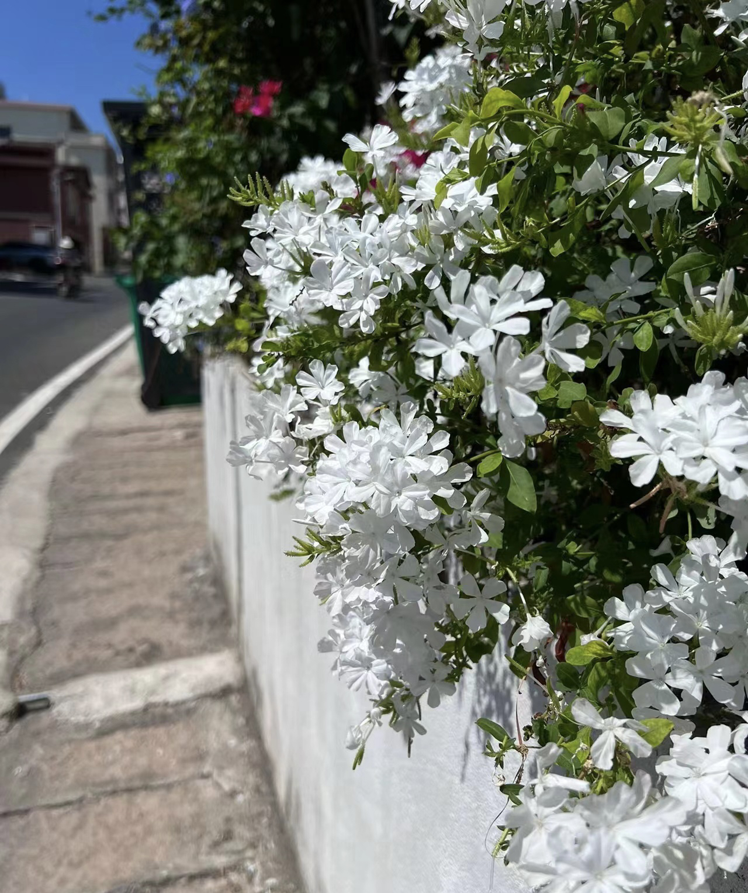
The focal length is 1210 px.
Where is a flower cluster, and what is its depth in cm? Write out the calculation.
Position in the image: (189, 306)
Edges: (148, 328), (238, 282)
Span in pixels = √((238 - 148)² + (328 - 282)²) = 101 px
Real span ≈ 11.0 cm
Depth = focal length × real span / span in pixels = 1210 × 11.0 / 101 = 131.8 cm
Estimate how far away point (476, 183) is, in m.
0.97
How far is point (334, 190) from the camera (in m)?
1.14
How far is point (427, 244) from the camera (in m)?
0.99
